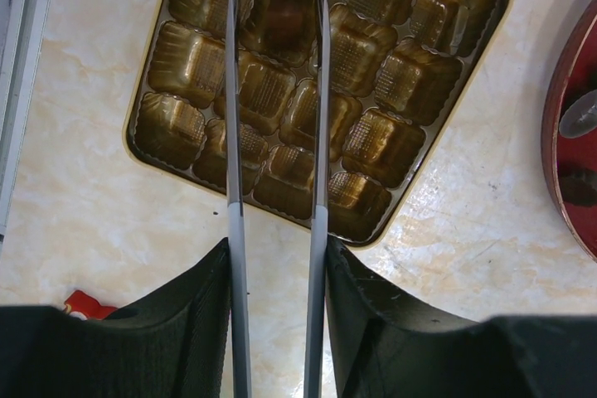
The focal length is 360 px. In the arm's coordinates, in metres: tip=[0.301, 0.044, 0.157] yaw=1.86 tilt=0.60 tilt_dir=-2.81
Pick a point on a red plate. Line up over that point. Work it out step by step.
Red plate: pixel (594, 50)
Where the gripper would land: (284, 183)
Error right in the picture ≈ 0.212 m
Error up in the picture ≈ 0.093 m
Picture right, in the arm's axes = (cos(yaw), sin(yaw)) = (cos(1.86), sin(1.86)) = (-0.285, 0.958)
Picture up, in the arm's axes = (-sin(yaw), cos(yaw)) = (-0.958, -0.285)
Move = error right × picture right + error up × picture up = 0.212 × (-0.285, 0.958) + 0.093 × (-0.958, -0.285) = (-0.150, 0.177) m
Target = tip + move = (0.301, 0.044) + (-0.150, 0.177) = (0.151, 0.221) m
Distance to move = √((-0.150)² + 0.177²) = 0.232 m
Lined up to begin with (within 0.02 m)? 0.232 ≥ 0.02, so no
